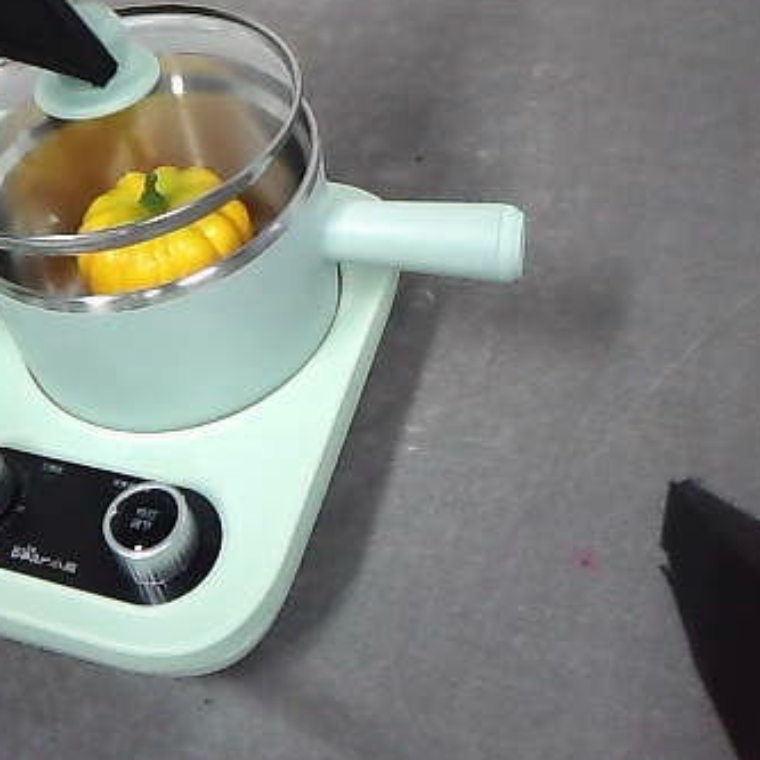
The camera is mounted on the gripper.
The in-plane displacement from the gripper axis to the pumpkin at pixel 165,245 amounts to 4.4 cm left and 6.0 cm down.
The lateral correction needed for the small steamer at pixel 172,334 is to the left.
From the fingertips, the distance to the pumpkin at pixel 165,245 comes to 27.6 cm.
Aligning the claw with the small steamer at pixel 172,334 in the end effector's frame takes 4.3 cm left and 9.5 cm down.
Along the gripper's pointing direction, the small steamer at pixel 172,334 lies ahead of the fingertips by 25.9 cm.
